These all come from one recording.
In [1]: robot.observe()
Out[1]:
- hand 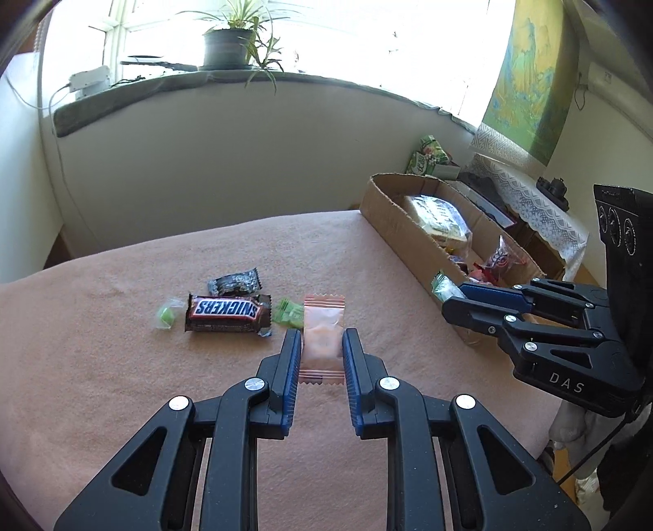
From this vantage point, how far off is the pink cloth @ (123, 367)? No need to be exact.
The depth of the pink cloth @ (123, 367) is 15 cm.
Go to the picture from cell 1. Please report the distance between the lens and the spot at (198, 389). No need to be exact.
The spot at (198, 389) lies at roughly 16 cm from the camera.
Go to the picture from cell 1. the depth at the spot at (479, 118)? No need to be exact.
The spot at (479, 118) lies at roughly 79 cm from the camera.
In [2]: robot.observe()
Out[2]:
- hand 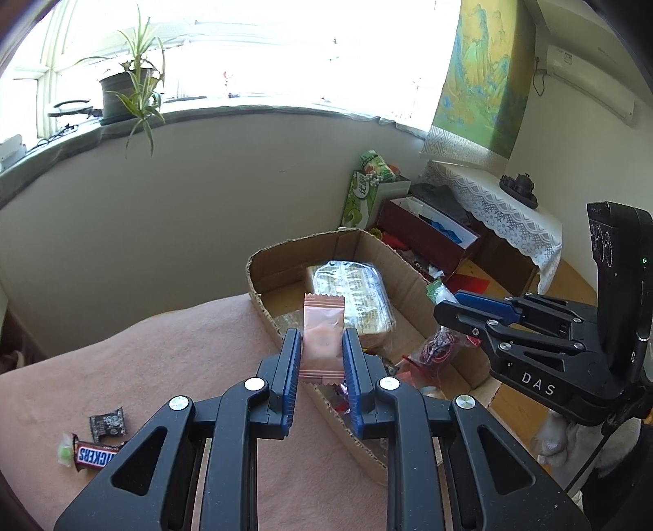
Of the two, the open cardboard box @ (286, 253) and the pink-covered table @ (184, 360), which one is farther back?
Of the open cardboard box @ (286, 253) and the pink-covered table @ (184, 360), the one sitting further away is the open cardboard box.
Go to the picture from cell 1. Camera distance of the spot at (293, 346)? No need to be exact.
The estimated depth of the spot at (293, 346) from the camera is 10 cm.
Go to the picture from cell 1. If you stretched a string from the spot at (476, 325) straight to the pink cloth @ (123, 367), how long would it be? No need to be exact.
The distance from the spot at (476, 325) to the pink cloth @ (123, 367) is 26 cm.
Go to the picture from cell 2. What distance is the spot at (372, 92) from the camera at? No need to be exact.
The image puts the spot at (372, 92) at a depth of 142 cm.
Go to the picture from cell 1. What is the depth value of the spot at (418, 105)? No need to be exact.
The spot at (418, 105) lies at roughly 68 cm from the camera.
